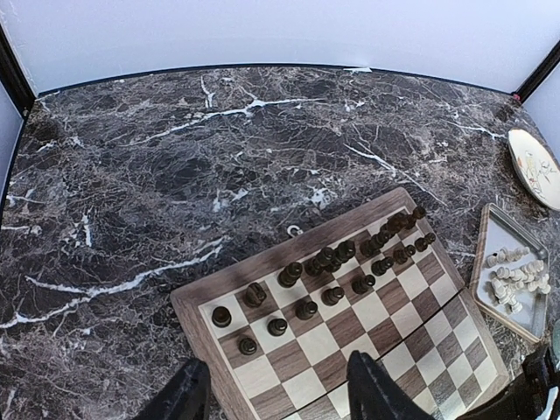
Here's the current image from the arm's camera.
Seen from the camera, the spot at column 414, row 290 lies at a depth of 282 mm.
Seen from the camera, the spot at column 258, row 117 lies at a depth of 388 mm.
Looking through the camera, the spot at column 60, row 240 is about 274 mm away.
